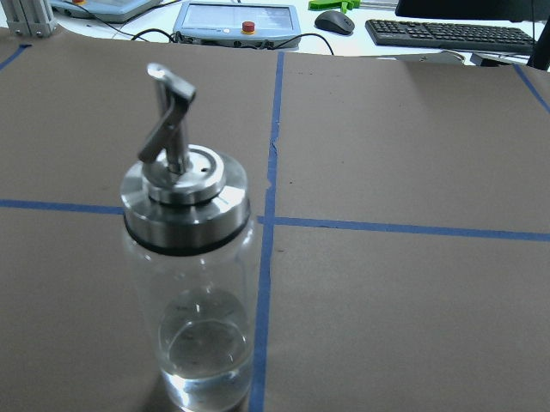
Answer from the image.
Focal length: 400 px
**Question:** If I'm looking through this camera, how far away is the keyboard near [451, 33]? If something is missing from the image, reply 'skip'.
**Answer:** about 103.8 cm

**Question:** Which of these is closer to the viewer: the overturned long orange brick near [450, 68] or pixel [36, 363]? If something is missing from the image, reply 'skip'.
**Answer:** skip

